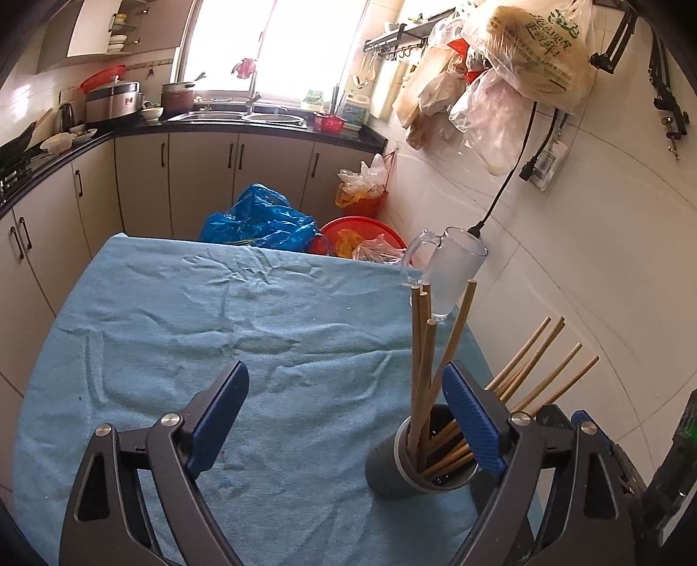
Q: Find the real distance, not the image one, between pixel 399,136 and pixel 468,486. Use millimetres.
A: approx. 1231 mm
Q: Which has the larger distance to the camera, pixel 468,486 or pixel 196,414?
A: pixel 468,486
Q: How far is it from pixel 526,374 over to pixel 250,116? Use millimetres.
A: approx. 1583 mm
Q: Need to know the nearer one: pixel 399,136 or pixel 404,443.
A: pixel 404,443
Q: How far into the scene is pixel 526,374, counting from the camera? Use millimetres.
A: approx. 181 mm
